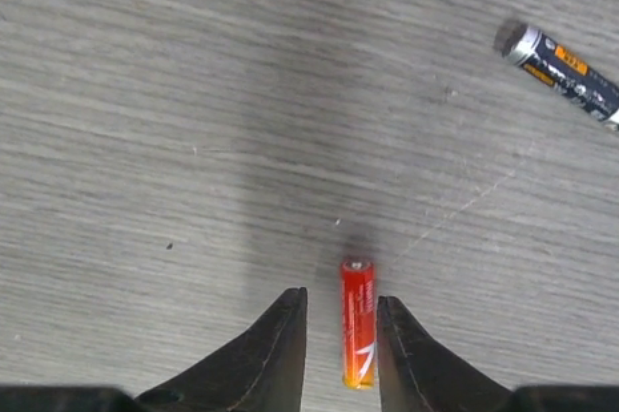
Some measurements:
When the orange-red battery seen at <357, 273> and the dark battery seen at <529, 48> are compared by distance to the fingertips, the closer is the orange-red battery.
